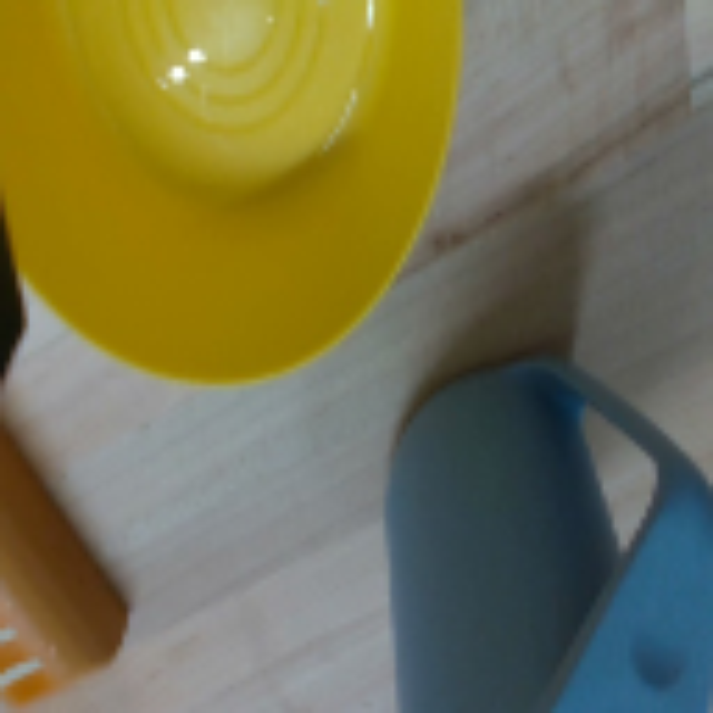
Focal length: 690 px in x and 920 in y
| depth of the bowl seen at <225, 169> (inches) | 8 |
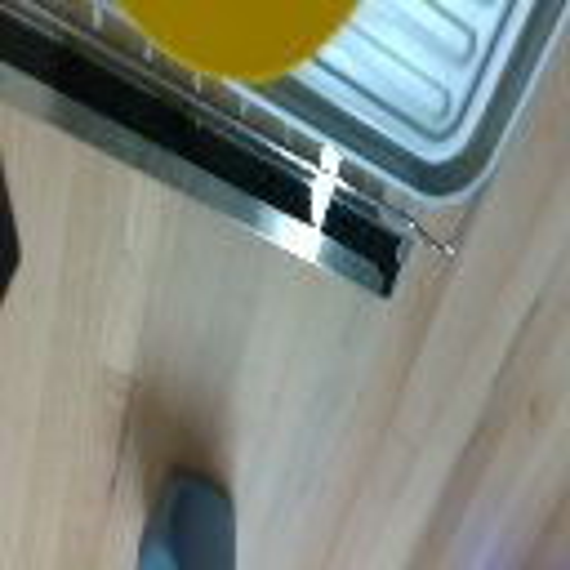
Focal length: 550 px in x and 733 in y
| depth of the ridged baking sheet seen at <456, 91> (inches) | 10 |
